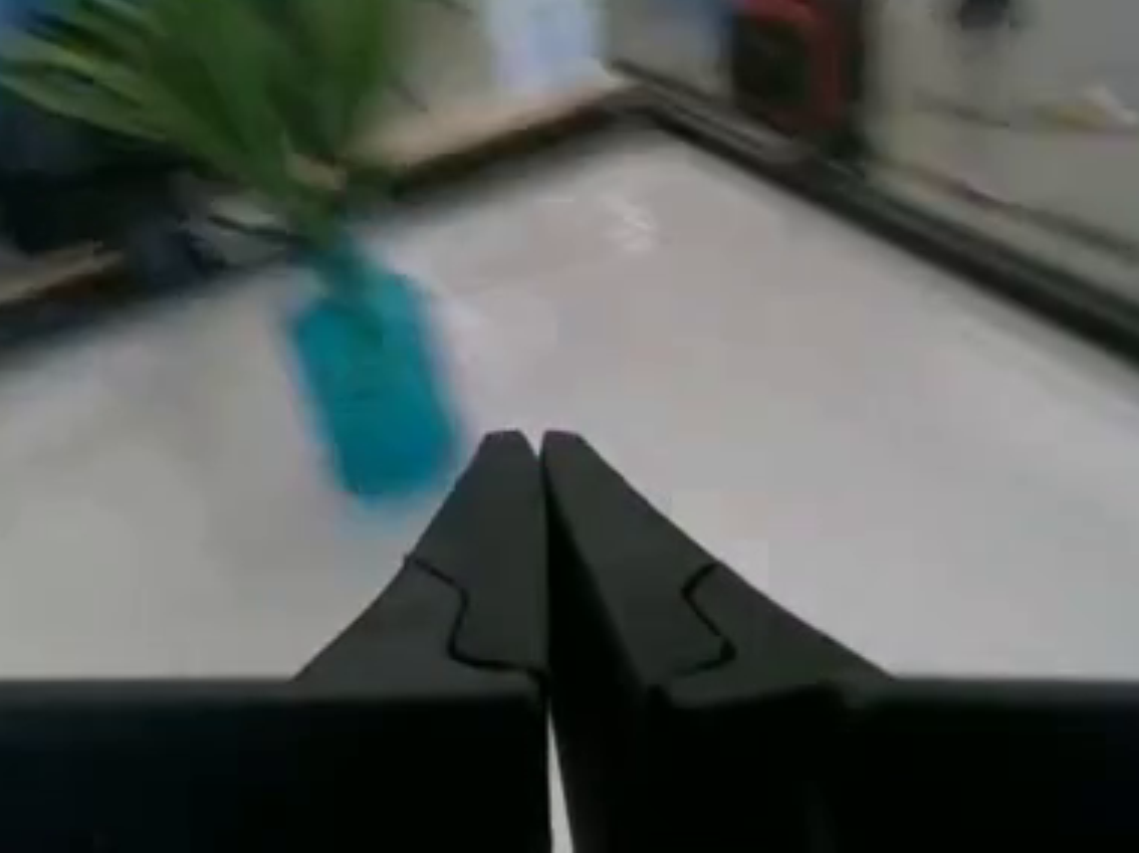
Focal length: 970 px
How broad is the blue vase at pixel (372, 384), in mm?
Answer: Around 61 millimeters across.
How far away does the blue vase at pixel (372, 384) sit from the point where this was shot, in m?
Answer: About 0.409 meters from the camera.
